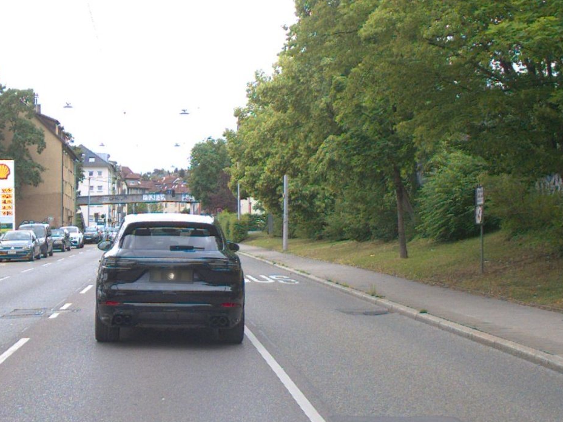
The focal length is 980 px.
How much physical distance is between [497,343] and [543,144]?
11486 mm

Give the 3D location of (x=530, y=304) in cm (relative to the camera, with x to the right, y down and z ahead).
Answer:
(433, 156, 1755)

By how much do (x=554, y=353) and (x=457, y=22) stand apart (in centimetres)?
963

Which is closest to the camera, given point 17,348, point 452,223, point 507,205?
point 17,348

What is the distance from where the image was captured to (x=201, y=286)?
11770mm

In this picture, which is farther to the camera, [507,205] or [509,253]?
[507,205]

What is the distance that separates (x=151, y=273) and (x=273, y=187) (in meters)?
46.1

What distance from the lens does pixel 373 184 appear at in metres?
40.1

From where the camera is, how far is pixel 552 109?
19599 millimetres

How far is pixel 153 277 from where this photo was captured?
11.5 metres

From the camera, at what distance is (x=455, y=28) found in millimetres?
19670

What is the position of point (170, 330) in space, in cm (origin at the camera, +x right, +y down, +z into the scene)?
(-138, 142, 1215)

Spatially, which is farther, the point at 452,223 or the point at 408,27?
the point at 452,223

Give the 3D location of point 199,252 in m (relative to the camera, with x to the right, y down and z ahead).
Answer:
(-1.00, 0.48, 11.89)

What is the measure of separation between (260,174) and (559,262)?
118 feet

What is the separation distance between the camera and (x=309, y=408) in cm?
848

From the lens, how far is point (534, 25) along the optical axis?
16.8m

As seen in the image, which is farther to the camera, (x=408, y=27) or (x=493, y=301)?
(x=408, y=27)

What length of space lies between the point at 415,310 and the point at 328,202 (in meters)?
37.8

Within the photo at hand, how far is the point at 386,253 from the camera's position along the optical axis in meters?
35.6

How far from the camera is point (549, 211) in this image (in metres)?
28.4

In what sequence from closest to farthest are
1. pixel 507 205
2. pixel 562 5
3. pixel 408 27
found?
1. pixel 562 5
2. pixel 408 27
3. pixel 507 205

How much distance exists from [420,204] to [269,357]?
26860 mm
